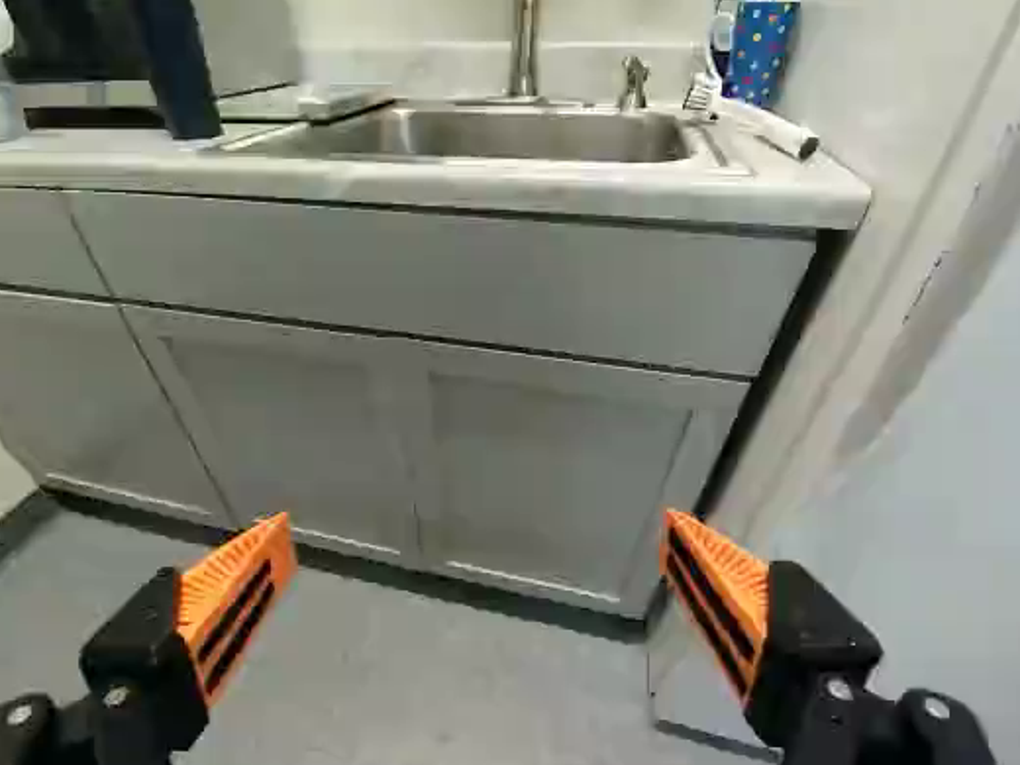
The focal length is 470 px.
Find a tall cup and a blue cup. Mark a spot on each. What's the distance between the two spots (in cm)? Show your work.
Tall cup: pixel (173, 59), depth ≈ 57.8 cm
Blue cup: pixel (760, 55), depth ≈ 68.6 cm
Difference in the image plane ≈ 81.0 cm
Depth difference = 68.6 - 57.8 = 10.8 cm
Straight-line distance = √(difference in the image plane² + depth difference²) = √(81.0² + 10.8²) = 81.7 cm
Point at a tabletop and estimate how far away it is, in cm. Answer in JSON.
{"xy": [475, 185], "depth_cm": 47.8}
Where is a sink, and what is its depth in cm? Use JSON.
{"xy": [536, 132], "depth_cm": 83.6}
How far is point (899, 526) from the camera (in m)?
0.440
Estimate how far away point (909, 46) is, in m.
0.376
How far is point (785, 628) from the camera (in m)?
0.112
